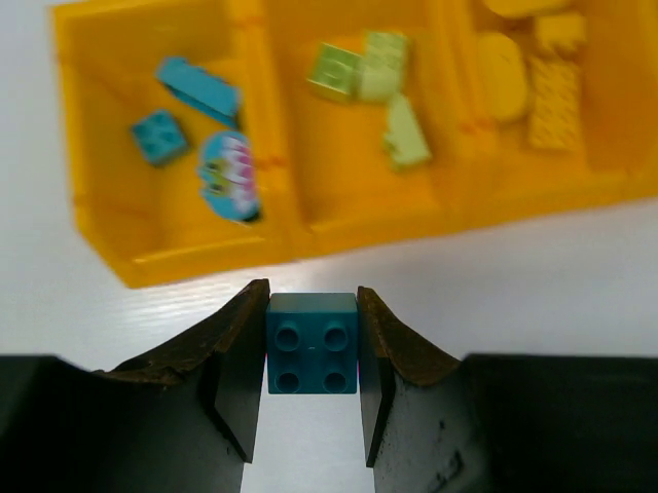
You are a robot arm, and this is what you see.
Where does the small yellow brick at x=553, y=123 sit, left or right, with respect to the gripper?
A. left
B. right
B

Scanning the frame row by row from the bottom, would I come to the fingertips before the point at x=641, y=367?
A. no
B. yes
A

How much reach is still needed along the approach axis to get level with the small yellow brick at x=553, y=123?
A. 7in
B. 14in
A

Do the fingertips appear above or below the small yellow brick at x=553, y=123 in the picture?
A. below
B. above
A

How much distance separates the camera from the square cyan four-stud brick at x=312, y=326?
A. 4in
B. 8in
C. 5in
C

